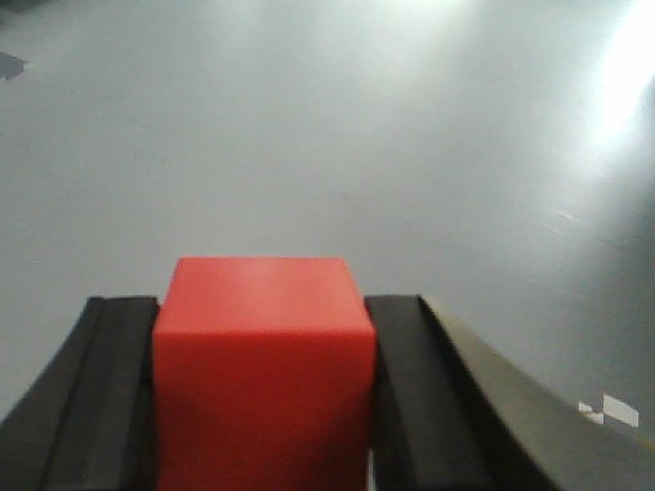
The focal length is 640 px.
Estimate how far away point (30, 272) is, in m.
1.41
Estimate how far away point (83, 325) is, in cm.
11.3
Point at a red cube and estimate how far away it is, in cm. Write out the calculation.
Position in the image: (264, 339)
Edge pixels: (155, 377), (373, 377)
Size in pixels = 373 - 155 = 218 px
Actual size ≈ 3.6 cm
Depth = focal length * actual size / size in pixels = 640 * 3.6 / 218 = 10.6 cm
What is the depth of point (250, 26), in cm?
251.2
